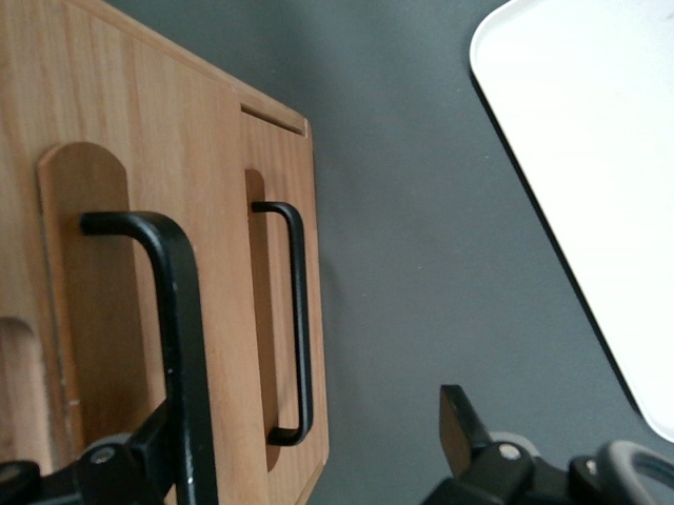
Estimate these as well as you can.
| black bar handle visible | yes |
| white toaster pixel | white toaster not visible |
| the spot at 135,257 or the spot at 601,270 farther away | the spot at 601,270 |
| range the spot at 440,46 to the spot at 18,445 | 37.0cm |
